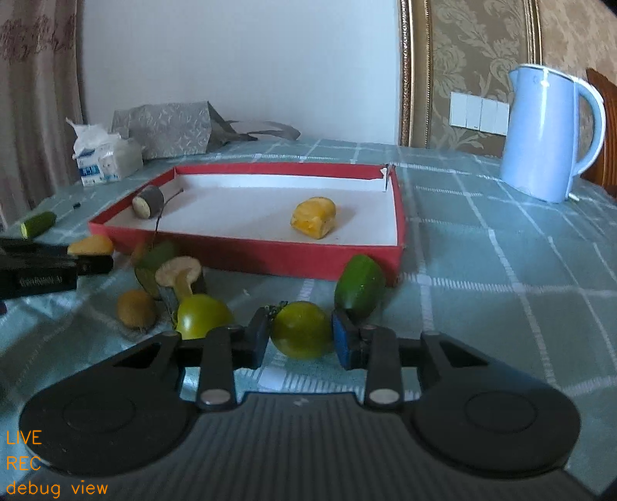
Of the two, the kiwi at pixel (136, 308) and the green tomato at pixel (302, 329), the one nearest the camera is the green tomato.
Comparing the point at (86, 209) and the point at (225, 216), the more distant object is the point at (86, 209).
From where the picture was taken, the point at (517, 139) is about 0.375 meters away.
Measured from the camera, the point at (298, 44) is 0.682 meters away.
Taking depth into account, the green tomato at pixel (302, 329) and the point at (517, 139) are 0.508 meters apart.
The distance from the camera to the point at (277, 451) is 0.041 meters.
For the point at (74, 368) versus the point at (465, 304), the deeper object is the point at (465, 304).
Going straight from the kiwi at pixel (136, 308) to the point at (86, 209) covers 0.340 meters.
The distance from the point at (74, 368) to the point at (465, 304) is 0.288 meters.
